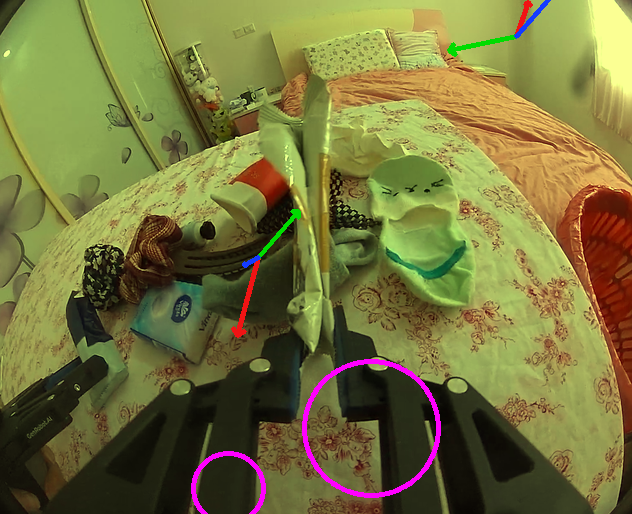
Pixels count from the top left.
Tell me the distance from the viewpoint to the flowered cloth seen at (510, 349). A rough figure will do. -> 10cm
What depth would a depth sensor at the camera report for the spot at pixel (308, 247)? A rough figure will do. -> 10cm
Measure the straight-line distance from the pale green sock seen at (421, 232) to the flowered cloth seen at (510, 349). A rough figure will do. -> 10cm
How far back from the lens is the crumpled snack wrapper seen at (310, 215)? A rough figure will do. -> 10cm
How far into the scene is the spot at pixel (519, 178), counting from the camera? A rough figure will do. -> 50cm
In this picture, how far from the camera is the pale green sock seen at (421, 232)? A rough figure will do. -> 17cm
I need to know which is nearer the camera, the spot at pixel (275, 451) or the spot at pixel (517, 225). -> The spot at pixel (275, 451)
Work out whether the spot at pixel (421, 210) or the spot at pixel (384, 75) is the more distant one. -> The spot at pixel (384, 75)
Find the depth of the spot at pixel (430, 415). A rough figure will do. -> 6cm
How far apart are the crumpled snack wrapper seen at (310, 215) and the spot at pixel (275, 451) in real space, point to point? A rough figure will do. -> 12cm
